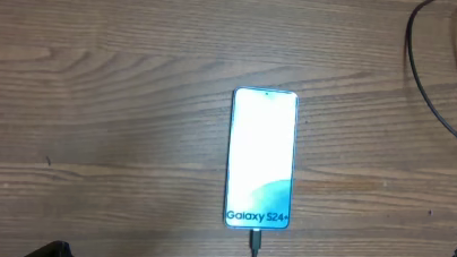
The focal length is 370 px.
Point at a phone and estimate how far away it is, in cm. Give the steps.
Pixel: (260, 157)
Edges: (256, 228), (265, 90)
Size in the image = √((265 - 256)² + (228 - 90)²) = 138 px
True size ≈ 15.6 cm
Distance = focal length × true size / size in the image = 370 × 15.6 / 138 = 41.8 cm
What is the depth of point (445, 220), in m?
0.468
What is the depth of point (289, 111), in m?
0.427
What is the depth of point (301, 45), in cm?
44.4
